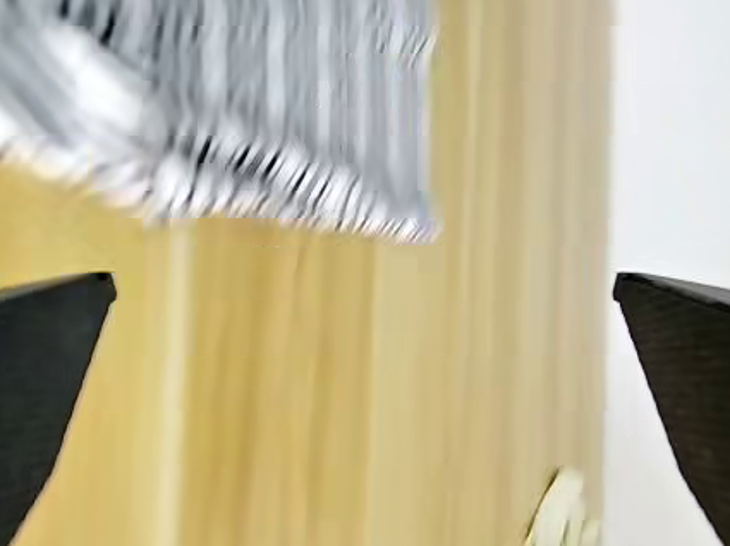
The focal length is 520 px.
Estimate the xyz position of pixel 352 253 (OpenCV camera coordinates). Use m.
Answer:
(-0.008, -0.013, 0.338)

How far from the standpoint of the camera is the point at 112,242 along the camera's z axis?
19.9cm

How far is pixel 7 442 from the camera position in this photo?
0.222 ft

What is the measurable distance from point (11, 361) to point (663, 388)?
0.327 feet

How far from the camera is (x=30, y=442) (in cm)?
7.2

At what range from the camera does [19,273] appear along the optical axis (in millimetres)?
171

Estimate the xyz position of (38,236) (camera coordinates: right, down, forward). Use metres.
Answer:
(-0.116, -0.013, 0.175)

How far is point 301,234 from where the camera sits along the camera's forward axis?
0.961 feet

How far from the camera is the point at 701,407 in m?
0.082

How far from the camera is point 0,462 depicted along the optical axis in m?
0.066

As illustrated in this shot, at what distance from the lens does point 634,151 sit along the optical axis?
2.323 ft

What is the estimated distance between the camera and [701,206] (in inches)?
26.60

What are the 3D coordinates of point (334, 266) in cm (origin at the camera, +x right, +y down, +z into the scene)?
(-1.9, -0.4, 32.2)
